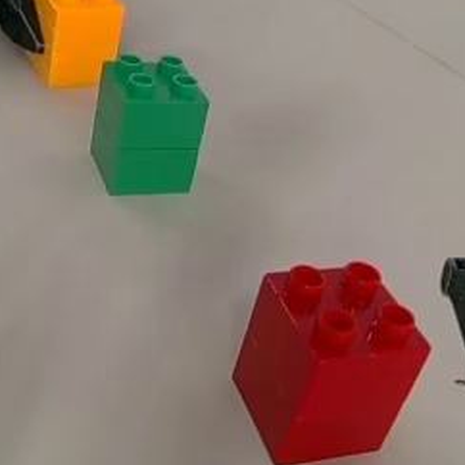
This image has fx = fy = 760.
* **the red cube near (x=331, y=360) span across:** 2.0 inches
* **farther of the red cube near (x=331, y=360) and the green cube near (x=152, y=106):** The green cube
